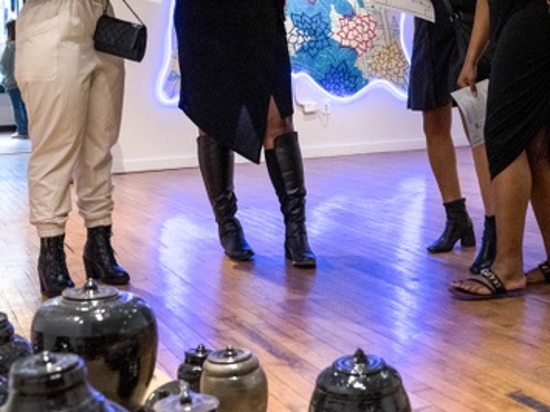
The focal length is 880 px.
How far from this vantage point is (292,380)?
187 cm

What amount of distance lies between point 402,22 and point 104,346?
6385mm

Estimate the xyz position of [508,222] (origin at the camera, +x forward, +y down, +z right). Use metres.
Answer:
(2.45, 0.05, 0.66)

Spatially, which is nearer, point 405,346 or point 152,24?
point 405,346

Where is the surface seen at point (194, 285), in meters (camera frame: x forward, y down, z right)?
(2.79, 0.24, -0.25)

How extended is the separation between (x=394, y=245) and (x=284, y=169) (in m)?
0.58

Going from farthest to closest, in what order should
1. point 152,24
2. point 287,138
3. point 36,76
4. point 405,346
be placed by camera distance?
1. point 152,24
2. point 287,138
3. point 36,76
4. point 405,346

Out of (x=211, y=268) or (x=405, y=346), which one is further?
(x=211, y=268)

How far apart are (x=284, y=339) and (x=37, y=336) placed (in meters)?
1.01

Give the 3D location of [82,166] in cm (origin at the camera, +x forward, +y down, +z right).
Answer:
(274, -12, -58)

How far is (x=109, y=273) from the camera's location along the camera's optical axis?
9.25 ft

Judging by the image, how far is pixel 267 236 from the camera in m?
3.63

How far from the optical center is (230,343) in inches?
84.7

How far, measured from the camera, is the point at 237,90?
301 centimetres

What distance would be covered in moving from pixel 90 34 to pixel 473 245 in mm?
1576

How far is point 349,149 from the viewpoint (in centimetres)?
721

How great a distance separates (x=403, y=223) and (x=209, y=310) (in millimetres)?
1502

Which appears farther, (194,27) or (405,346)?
(194,27)

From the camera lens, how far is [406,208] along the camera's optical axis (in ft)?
13.8

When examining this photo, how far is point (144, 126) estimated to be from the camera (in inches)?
256

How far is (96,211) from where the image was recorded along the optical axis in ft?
9.07

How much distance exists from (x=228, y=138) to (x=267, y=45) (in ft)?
1.13

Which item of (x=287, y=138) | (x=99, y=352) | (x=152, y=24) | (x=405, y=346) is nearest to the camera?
(x=99, y=352)
